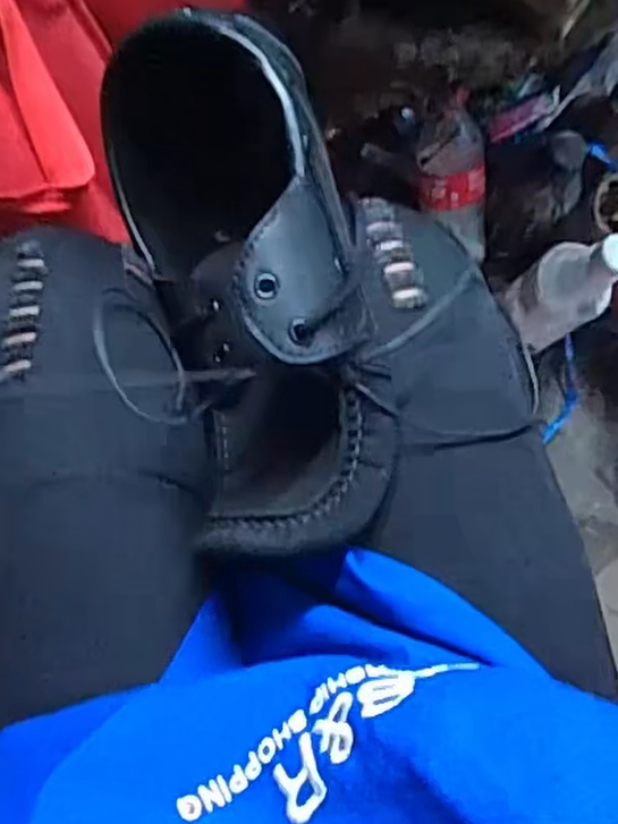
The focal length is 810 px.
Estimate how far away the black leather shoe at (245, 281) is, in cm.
33.3
